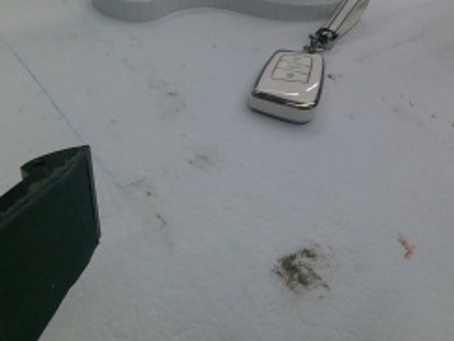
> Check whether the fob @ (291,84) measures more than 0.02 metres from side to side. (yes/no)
yes
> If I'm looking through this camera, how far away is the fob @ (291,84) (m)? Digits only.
0.239
